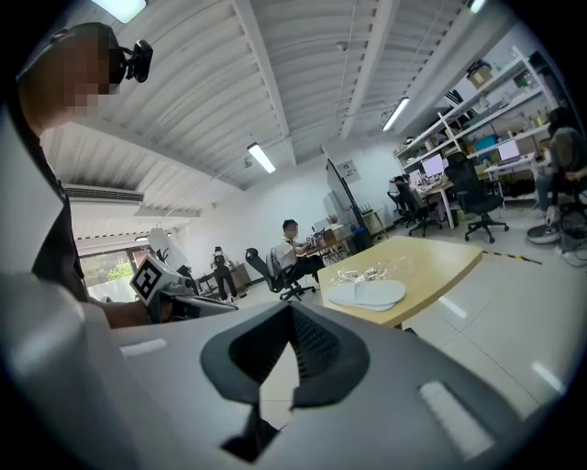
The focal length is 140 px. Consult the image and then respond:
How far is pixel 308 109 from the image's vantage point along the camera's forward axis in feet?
6.633

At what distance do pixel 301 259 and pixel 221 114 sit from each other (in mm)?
2443

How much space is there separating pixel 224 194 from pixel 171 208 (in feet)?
5.062

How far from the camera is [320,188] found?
3653 millimetres

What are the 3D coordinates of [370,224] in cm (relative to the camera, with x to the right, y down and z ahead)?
(193.0, -22.9, 321.2)

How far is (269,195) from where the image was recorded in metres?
3.839

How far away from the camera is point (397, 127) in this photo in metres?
2.998

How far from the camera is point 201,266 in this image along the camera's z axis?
4128mm

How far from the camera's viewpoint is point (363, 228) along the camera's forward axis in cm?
205.5

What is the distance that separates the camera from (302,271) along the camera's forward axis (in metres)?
1.933

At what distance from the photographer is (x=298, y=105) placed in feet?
6.034

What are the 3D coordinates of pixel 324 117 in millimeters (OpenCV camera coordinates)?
(647, -2418, 2346)

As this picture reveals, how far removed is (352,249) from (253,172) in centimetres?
312.7

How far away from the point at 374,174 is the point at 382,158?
63.4cm

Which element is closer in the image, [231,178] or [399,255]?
[399,255]

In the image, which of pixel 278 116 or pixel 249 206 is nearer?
pixel 278 116

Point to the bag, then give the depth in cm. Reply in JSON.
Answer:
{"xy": [360, 272], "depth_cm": 62.2}

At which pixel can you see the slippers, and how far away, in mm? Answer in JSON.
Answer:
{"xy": [368, 295], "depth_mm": 427}

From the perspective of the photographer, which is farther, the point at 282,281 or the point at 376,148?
the point at 376,148
